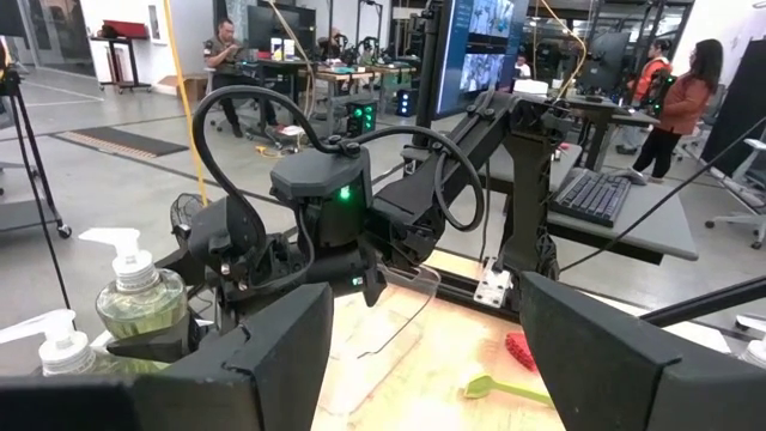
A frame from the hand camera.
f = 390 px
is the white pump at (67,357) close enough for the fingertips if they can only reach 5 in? no
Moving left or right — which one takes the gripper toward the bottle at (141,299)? left
